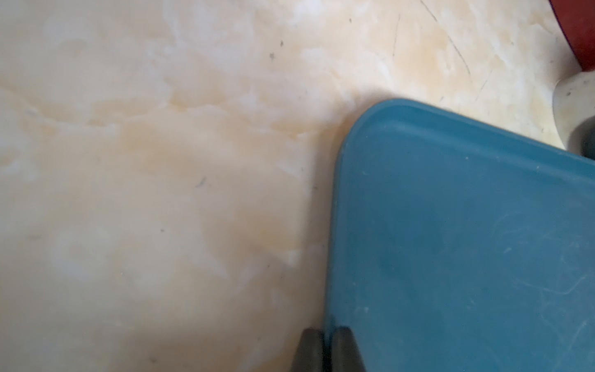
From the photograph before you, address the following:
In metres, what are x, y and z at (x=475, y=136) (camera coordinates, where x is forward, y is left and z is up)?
(0.133, -0.091, 0.023)

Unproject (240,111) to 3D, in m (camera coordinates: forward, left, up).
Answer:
(0.105, 0.020, 0.026)

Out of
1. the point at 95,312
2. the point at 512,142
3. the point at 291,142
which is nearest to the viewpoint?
the point at 95,312

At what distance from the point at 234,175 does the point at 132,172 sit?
0.100 ft

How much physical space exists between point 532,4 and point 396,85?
15.3 centimetres

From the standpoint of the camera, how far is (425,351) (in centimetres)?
10.4

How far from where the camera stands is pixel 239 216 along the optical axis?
0.098 metres

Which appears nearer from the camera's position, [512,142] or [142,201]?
[142,201]

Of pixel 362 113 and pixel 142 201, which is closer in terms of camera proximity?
pixel 142 201

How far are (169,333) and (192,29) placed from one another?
0.315 feet

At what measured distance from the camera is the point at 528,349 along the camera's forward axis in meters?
0.117

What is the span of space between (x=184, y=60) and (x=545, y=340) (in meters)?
0.195

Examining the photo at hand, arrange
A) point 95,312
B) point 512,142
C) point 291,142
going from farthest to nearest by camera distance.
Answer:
point 512,142
point 291,142
point 95,312

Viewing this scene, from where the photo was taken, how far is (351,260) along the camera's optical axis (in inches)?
4.12

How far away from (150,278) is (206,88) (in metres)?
0.062

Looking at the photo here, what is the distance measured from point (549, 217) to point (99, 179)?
0.672 ft

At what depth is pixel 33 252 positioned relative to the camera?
81 millimetres

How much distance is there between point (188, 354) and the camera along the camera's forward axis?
8.7cm

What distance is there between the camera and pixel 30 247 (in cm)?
8.1

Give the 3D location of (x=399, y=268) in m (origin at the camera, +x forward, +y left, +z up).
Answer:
(0.109, -0.042, -0.031)

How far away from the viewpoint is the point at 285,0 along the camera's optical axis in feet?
0.392

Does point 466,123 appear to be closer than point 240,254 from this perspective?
No

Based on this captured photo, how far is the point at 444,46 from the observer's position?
147mm
